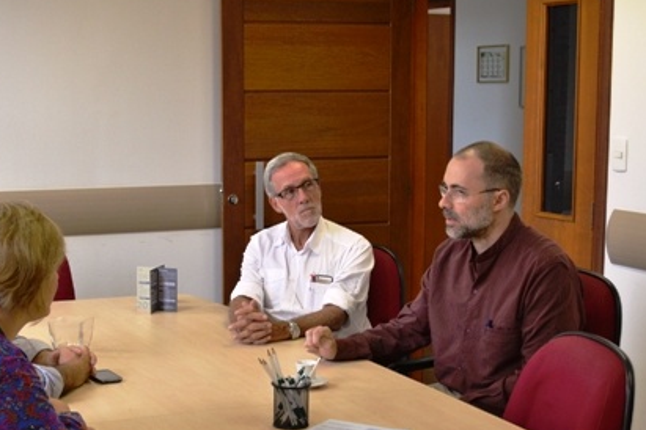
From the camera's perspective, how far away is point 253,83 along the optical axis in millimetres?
5940

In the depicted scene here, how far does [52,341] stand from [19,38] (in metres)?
2.55

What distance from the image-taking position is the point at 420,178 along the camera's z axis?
6405mm

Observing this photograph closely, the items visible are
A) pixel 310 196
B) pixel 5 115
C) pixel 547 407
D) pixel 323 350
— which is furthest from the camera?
pixel 5 115

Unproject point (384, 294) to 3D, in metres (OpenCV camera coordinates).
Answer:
(0.22, 0.29, 4.28)

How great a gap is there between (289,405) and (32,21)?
11.6 ft

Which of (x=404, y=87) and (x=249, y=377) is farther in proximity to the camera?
(x=404, y=87)

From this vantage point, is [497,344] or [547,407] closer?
[547,407]

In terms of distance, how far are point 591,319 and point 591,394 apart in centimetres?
94

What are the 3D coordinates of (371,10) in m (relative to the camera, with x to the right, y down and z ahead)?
(0.25, -1.07, 6.16)

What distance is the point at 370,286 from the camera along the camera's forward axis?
14.0 ft

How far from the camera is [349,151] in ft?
20.3

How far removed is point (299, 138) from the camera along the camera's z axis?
19.9 feet

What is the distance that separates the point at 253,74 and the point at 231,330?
8.16 feet

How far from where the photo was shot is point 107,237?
234 inches

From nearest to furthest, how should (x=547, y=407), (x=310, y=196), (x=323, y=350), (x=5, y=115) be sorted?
(x=547, y=407)
(x=323, y=350)
(x=310, y=196)
(x=5, y=115)

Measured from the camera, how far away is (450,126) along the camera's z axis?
24.9ft

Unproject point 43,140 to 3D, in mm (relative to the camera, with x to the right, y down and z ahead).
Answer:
(-1380, -369, 5748)

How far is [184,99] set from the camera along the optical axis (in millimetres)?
6025

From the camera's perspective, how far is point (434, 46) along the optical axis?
7.65 m

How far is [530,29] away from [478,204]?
2.61 meters

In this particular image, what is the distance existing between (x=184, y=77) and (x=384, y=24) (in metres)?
1.09

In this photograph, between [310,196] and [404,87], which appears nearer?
[310,196]
